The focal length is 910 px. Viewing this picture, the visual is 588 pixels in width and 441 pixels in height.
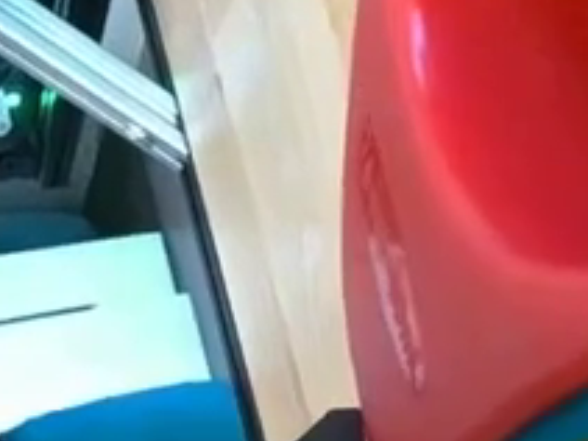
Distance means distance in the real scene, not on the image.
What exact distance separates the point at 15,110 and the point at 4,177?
46 mm

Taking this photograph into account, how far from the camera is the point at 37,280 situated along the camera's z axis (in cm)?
343.5

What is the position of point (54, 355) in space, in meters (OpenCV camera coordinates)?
(-0.825, 0.476, 3.216)

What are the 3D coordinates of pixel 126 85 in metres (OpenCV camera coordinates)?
(-0.066, -0.054, 0.377)

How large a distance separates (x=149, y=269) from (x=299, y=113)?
3.322 m

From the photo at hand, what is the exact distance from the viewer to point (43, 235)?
3.609 metres

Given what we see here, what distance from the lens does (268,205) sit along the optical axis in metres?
0.297

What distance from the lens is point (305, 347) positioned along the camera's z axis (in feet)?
0.938

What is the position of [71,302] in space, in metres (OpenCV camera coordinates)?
(-0.805, 0.307, 3.386)

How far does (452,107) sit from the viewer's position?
7.7 centimetres

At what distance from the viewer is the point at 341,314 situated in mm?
257

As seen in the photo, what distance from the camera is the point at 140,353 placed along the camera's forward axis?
3262 mm

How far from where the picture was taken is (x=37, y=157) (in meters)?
0.603

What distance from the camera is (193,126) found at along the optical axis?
362mm
